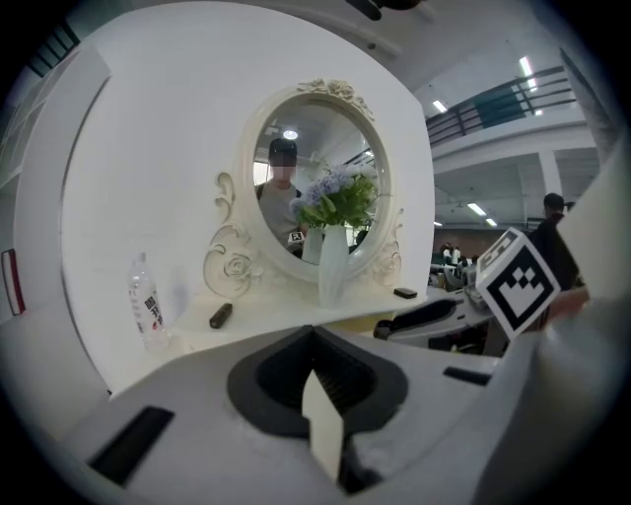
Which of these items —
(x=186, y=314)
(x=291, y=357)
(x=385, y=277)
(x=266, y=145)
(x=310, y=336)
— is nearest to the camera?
(x=291, y=357)

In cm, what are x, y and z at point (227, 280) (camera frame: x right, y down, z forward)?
(-20.8, 6.8, 32.6)

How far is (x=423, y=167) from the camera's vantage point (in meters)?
0.608

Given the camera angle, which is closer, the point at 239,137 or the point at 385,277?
the point at 239,137

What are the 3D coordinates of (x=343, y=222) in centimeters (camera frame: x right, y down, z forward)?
(7.3, -7.4, 35.5)

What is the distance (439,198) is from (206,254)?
4.948 m

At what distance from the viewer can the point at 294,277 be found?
15.59 inches

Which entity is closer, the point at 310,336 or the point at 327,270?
the point at 310,336

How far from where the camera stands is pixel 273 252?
36.3cm

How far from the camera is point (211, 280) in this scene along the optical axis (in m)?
0.314

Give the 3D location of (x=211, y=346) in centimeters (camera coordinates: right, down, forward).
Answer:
(-19.4, 17.9, 22.1)

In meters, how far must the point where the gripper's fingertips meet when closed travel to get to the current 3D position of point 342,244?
0.256

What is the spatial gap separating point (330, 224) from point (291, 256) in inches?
5.17

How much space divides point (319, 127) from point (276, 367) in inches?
23.49

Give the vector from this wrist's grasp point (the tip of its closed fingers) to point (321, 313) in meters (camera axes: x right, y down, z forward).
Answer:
(0.012, 0.094, 0.235)

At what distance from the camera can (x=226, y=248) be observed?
1.071 feet

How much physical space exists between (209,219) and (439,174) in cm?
335.7

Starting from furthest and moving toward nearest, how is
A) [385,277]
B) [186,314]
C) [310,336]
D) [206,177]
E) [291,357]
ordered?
1. [385,277]
2. [206,177]
3. [186,314]
4. [310,336]
5. [291,357]

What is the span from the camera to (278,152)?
37.3 centimetres

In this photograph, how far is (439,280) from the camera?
13.268 feet

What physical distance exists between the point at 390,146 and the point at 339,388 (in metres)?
0.715

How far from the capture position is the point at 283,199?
0.397m

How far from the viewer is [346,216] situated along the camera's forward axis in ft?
1.134

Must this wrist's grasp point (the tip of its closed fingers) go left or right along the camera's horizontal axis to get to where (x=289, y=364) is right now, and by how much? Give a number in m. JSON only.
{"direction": "left", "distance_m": 0.021}

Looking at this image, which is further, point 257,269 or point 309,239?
point 309,239

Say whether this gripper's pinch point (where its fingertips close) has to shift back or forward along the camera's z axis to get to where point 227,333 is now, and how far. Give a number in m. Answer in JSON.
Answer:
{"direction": "forward", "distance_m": 0.122}
